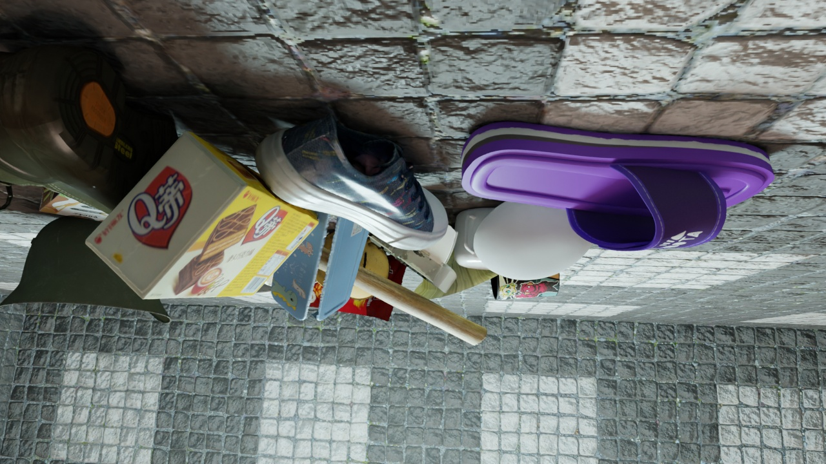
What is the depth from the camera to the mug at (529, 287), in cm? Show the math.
Edges: (491, 287), (559, 286)
Actual size parallel to the image plane ≈ 11.3 cm
Size in the image = √((559 - 491)² + (287 - 286)²) = 68 px
Focal length ≈ 590 px
Distance = focal length · actual size / size in the image = 590 · 11.3 / 68 = 98.0 cm
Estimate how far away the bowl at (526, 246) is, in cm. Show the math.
Edges: (475, 230), (592, 246)
Actual size parallel to the image plane ≈ 13.5 cm
Size in the image = √((592 - 475)² + (246 - 230)²) = 118 px
Distance = focal length · actual size / size in the image = 590 · 13.5 / 118 = 67.5 cm
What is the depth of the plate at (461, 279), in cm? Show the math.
Edges: (422, 296), (488, 270)
Actual size parallel to the image plane ≈ 10.7 cm
Size in the image = √((488 - 422)² + (296 - 270)²) = 71 px
Distance = focal length · actual size / size in the image = 590 · 10.7 / 71 = 88.9 cm
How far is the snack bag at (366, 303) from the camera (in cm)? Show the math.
Edges: (315, 284), (400, 283)
Actual size parallel to the image plane ≈ 16.0 cm
Size in the image = √((400 - 315)² + (284 - 283)²) = 85 px
Distance = focal length · actual size / size in the image = 590 · 16.0 / 85 = 111.1 cm
